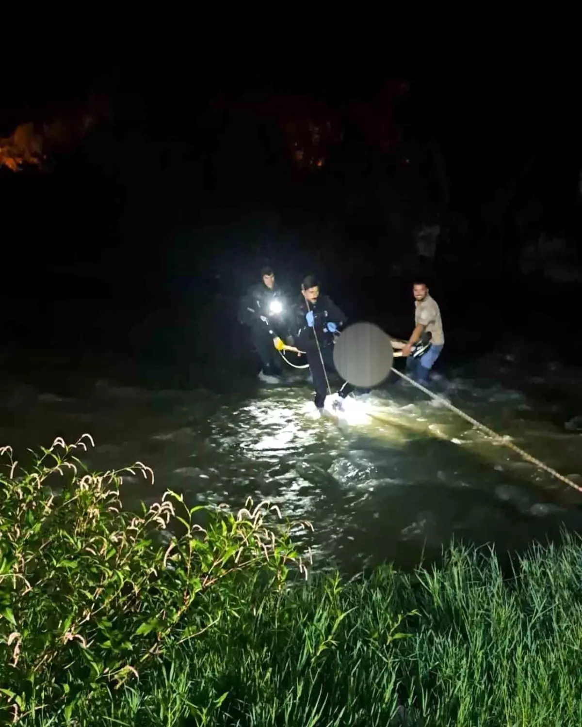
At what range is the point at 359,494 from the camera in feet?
21.6

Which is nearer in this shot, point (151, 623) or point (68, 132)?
point (151, 623)

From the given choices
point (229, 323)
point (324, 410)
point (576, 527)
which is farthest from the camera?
point (229, 323)

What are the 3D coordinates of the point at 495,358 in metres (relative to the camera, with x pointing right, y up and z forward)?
(3.85, 0.09, 12.66)

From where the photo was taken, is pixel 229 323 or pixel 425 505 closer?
pixel 425 505

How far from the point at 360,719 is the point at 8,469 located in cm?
512

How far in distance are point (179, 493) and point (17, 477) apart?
68.9 inches

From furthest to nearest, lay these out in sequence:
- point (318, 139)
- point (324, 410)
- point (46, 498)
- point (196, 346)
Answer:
point (318, 139) → point (196, 346) → point (324, 410) → point (46, 498)

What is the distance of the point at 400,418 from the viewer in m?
8.93

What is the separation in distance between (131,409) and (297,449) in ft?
8.72

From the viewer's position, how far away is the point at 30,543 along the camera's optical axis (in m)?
3.26

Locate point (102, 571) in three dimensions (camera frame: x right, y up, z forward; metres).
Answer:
(-0.89, -0.98, 3.17)

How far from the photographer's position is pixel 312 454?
24.8 ft

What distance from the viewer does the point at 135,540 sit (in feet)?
11.8

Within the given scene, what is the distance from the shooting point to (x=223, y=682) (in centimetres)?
299

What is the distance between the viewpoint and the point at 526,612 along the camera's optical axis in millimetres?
3992

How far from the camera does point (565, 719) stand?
2.96 metres

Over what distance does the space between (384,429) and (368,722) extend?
5.69 meters

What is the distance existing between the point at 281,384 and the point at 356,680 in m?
7.43

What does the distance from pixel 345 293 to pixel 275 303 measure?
44.2 feet

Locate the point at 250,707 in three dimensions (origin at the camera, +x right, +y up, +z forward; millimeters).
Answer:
(-170, -1459, 2855)

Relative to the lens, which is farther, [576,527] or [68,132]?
[68,132]

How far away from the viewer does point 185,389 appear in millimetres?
10258
